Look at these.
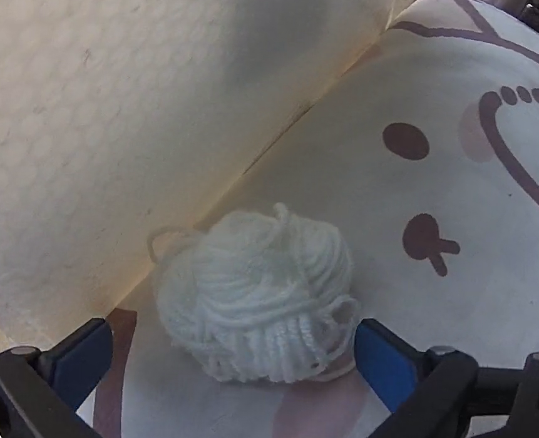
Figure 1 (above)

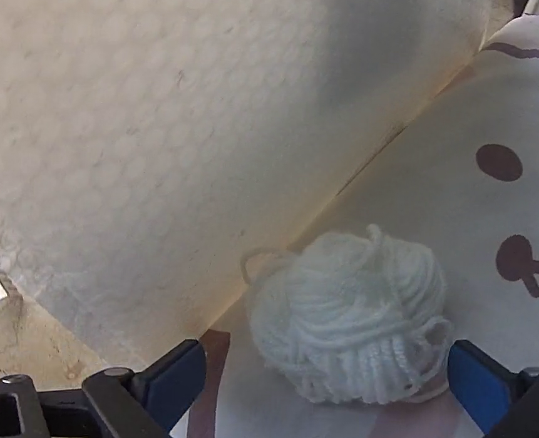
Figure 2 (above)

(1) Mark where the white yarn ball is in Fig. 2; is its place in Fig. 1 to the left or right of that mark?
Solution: Left.
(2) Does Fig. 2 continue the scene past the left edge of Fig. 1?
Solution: Yes.
